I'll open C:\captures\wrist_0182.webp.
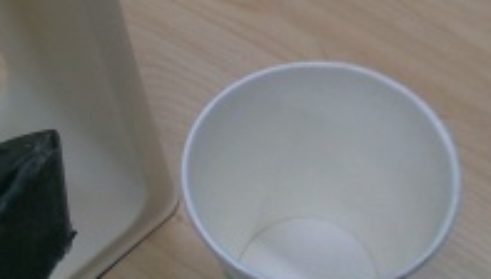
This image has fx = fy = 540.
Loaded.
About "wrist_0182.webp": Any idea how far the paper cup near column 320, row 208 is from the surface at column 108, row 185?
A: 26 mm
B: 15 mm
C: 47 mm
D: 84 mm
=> D: 84 mm
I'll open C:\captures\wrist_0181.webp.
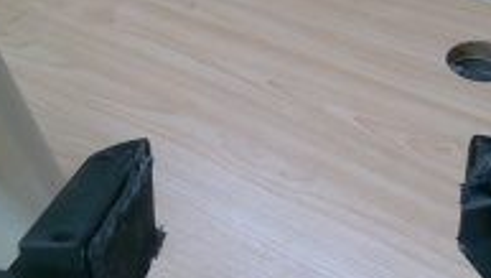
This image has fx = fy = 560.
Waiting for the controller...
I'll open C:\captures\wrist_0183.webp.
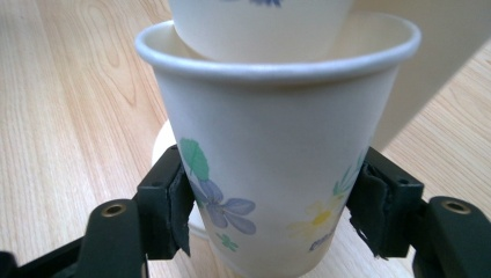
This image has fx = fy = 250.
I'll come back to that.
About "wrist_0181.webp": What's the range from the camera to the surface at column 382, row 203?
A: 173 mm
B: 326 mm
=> B: 326 mm
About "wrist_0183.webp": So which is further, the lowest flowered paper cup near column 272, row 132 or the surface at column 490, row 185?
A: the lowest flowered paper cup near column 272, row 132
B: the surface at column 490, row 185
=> B: the surface at column 490, row 185
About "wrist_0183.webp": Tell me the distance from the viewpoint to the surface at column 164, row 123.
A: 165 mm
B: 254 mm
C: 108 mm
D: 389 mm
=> A: 165 mm
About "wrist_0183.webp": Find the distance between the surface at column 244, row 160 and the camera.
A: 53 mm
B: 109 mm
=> A: 53 mm
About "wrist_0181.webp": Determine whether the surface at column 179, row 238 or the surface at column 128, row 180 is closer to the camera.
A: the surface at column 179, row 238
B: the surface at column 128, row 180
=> B: the surface at column 128, row 180
